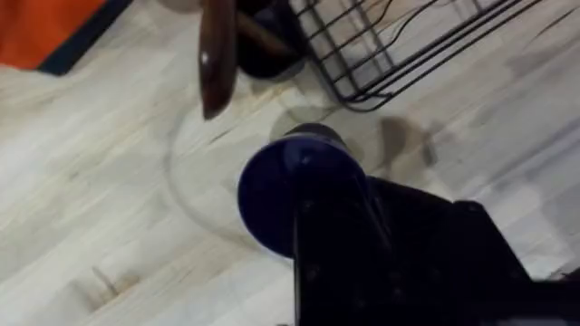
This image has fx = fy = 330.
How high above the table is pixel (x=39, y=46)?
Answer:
1.6 inches
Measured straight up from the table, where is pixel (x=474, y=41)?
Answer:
0.0 inches
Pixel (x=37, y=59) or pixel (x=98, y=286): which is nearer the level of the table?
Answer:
Pixel (x=98, y=286)
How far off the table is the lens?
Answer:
15.2 inches
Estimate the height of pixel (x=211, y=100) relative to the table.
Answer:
9.0 inches
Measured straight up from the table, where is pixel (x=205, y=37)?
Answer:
9.2 inches
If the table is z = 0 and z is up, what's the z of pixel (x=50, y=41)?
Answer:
1.5 inches
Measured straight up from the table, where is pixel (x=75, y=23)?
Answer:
1.3 inches
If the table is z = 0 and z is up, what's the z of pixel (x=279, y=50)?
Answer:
3.3 inches
